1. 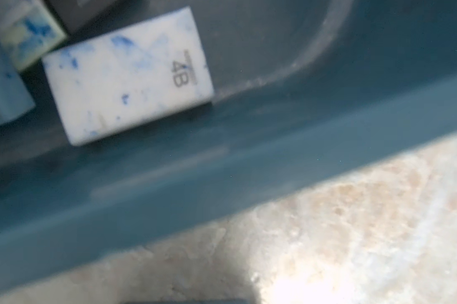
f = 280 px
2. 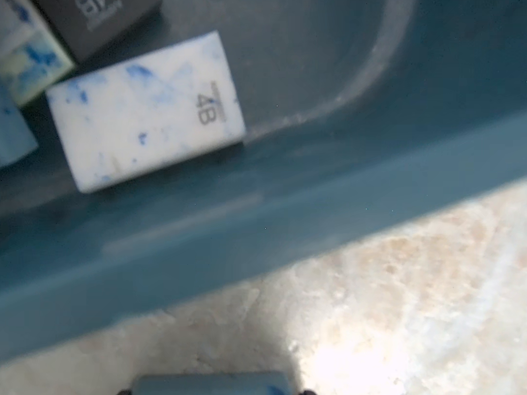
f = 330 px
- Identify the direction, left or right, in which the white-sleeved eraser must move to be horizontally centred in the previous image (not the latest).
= right
